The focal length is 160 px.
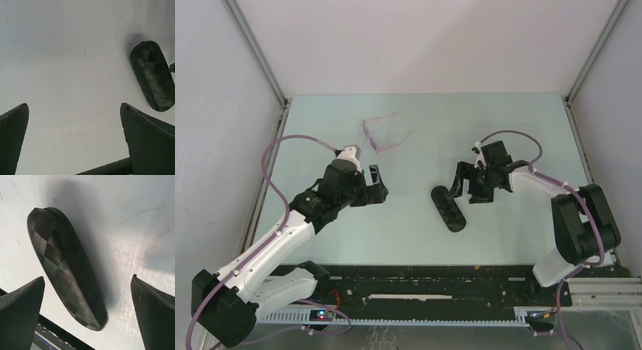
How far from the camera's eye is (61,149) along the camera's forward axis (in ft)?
0.957

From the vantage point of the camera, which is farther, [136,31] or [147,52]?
[136,31]

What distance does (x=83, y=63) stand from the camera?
0.300 m

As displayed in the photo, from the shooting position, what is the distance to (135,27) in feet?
1.132

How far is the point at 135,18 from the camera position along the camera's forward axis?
34.4cm

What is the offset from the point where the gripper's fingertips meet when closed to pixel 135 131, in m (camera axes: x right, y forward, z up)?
(0.047, -0.035, -0.013)

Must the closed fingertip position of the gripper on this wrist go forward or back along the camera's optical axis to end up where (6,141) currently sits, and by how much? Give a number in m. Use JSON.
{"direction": "back", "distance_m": 0.051}

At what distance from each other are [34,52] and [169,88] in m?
0.282

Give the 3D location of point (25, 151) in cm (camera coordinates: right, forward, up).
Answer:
(-10.8, 26.5, -11.3)

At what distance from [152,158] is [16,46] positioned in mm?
247

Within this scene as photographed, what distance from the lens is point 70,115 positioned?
0.969ft

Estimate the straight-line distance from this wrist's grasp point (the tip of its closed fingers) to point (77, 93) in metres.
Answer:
0.150

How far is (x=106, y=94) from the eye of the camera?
0.324 metres

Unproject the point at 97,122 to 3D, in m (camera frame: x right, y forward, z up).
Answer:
(0.020, 0.320, -0.072)

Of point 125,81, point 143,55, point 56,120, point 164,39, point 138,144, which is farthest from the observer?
point 164,39

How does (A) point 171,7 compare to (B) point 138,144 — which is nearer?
(B) point 138,144

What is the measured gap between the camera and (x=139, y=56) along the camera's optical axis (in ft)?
1.030

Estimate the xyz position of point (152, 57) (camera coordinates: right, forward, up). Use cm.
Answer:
(12.7, 31.7, 5.8)

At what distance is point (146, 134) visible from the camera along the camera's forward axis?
9.7 centimetres

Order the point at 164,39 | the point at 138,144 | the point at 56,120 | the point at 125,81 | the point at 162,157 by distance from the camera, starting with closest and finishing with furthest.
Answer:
the point at 162,157 → the point at 138,144 → the point at 56,120 → the point at 125,81 → the point at 164,39

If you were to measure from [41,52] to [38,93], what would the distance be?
0.236 ft

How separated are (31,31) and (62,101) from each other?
0.133 meters

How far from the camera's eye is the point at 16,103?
0.836 feet

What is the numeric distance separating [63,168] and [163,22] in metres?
0.387

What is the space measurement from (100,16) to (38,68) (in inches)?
6.26

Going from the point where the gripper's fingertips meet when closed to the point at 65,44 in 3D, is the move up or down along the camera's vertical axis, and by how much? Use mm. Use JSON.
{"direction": "up", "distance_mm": 96}

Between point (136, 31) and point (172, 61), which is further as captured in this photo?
point (172, 61)
